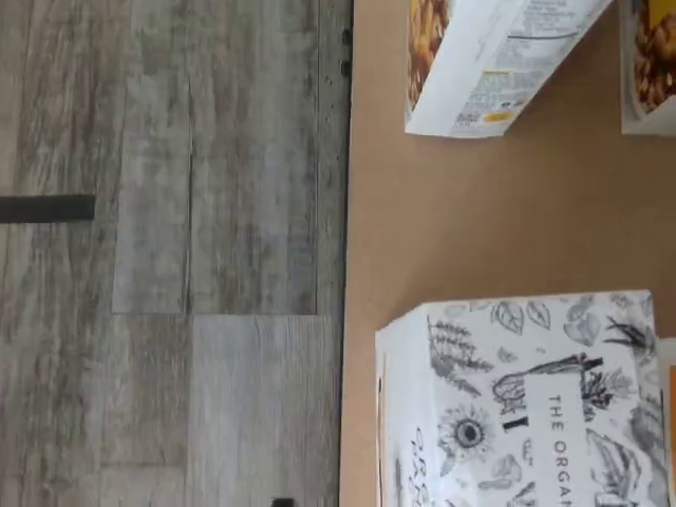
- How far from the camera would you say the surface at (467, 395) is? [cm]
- ~17.0 cm
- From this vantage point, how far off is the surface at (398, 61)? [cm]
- ~37.9 cm
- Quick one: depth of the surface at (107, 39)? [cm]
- ~45.2 cm
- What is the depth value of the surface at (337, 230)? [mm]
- ~438 mm
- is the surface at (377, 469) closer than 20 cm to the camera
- no
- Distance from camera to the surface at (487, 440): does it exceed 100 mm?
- yes
